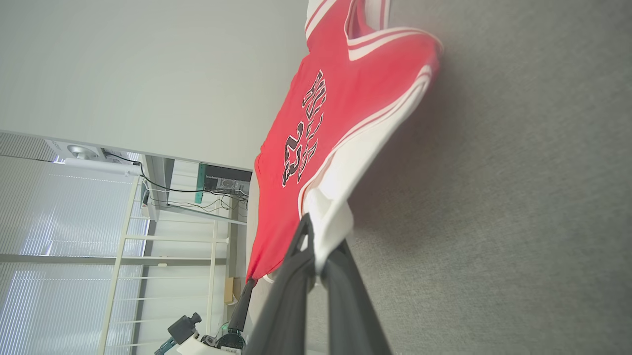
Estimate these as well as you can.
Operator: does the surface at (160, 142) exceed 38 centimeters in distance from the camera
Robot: yes
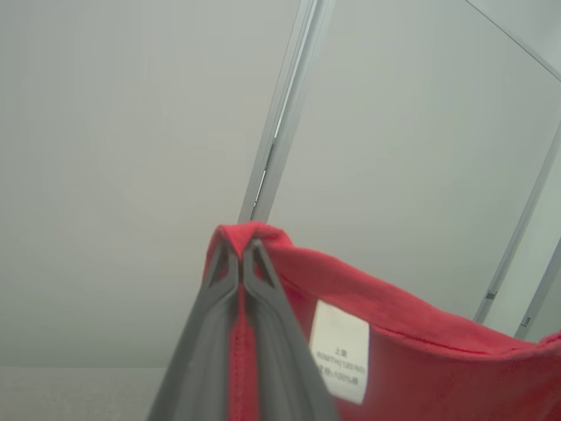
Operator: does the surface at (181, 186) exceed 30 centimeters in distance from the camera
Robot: yes
